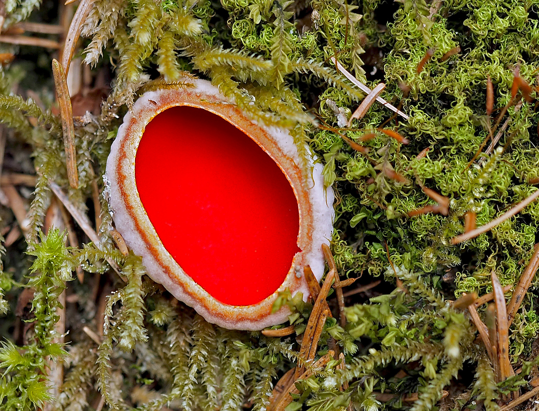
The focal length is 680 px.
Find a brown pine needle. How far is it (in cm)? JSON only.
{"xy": [66, 122], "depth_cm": 8.0}
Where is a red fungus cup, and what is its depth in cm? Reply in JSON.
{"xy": [218, 205], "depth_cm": 7.8}
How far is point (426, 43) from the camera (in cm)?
7.2
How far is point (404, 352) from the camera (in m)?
0.071
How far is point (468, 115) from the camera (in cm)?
7.2
